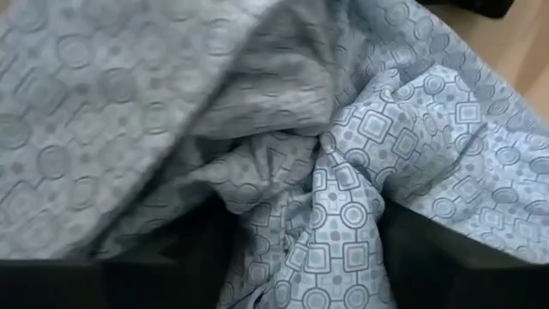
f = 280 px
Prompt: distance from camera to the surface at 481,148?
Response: roughly 10.0 centimetres

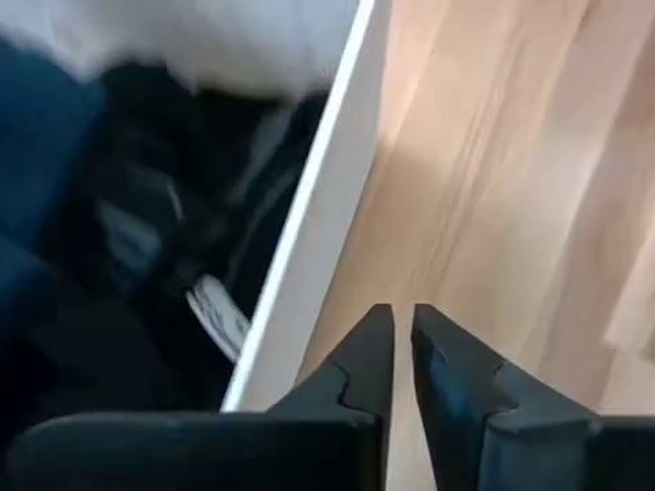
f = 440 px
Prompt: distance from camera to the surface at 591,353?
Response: roughly 27.0 centimetres

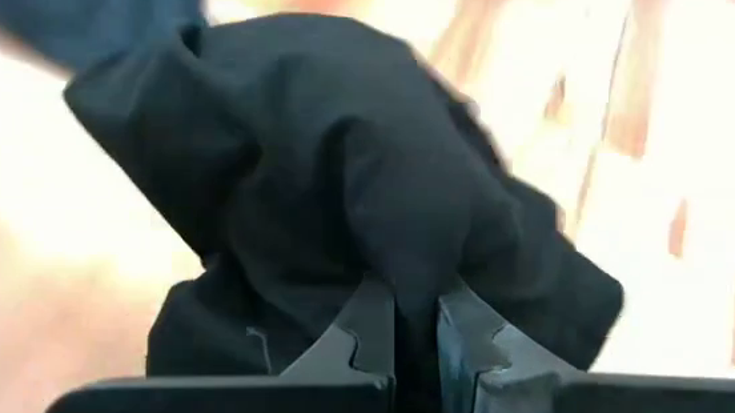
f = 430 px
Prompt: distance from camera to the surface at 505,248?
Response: roughly 11.7 centimetres

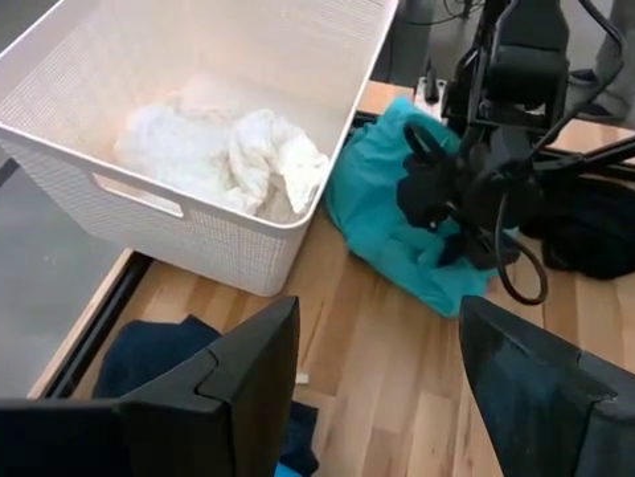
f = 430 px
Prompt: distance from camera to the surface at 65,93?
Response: roughly 44.2 centimetres

